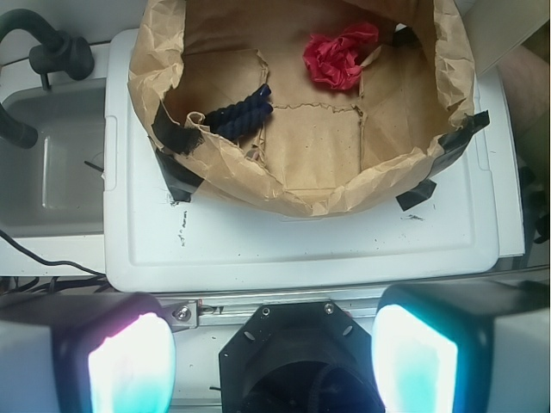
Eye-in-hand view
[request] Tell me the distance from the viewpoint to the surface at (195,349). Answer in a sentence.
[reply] The camera is separated from the surface at (195,349) by 28.0 centimetres.
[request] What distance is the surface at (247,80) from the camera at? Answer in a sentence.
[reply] The distance from the camera to the surface at (247,80) is 29.8 centimetres.
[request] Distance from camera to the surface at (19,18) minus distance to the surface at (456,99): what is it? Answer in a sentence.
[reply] The depth gap between the surface at (456,99) and the farther surface at (19,18) is 4.0 centimetres.
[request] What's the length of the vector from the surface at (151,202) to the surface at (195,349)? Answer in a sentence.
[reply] The actual distance between the surface at (151,202) and the surface at (195,349) is close to 15.5 centimetres.
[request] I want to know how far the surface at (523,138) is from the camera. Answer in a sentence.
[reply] The camera sees the surface at (523,138) at a depth of 38.3 centimetres.
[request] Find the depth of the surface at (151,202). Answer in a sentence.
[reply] Measured from the camera, the surface at (151,202) is 29.2 centimetres away.
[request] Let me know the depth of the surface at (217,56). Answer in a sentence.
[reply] In camera coordinates, the surface at (217,56) has a depth of 30.0 centimetres.
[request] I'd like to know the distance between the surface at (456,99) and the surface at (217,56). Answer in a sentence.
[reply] The distance separating the surface at (456,99) and the surface at (217,56) is roughly 23.2 centimetres.
